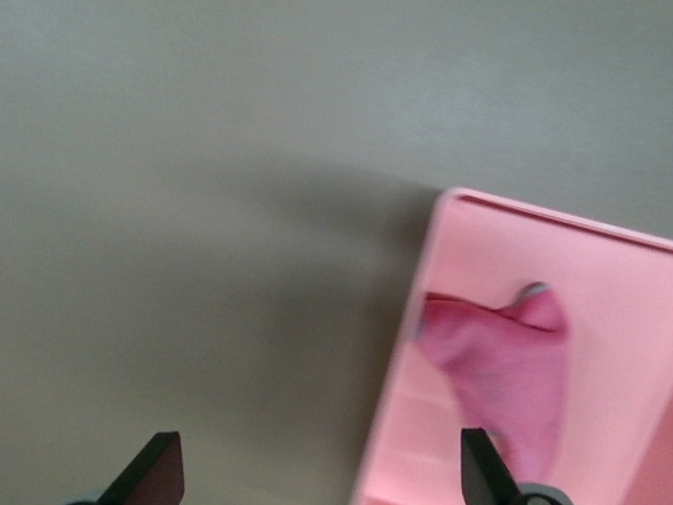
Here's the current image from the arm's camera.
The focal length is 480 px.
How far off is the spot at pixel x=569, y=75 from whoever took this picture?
34.4 cm
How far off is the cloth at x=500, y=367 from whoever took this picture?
37.7 cm
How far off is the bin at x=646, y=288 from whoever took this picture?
35.9 cm
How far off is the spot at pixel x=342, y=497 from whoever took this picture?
44.9 cm
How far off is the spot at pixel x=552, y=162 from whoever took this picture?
35.7 cm
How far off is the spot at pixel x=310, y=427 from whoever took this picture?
44.2 cm
